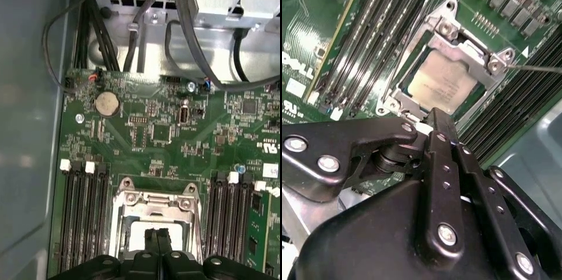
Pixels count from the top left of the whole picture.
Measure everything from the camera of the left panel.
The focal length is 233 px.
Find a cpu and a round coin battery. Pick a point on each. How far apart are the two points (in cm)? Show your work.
Cpu: pixel (134, 239), depth ≈ 19.1 cm
Round coin battery: pixel (105, 104), depth ≈ 19.7 cm
Offset in the image plane ≈ 11.5 cm
Depth offset = 19.7 − 19.1 = 0.6 cm
Straight-line distance = √(offset in the image plane² + depth offset²) = √(11.5² + 0.6²) = 11.5 cm
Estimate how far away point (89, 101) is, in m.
0.203
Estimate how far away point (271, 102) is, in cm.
19.9
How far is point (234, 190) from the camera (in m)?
0.193
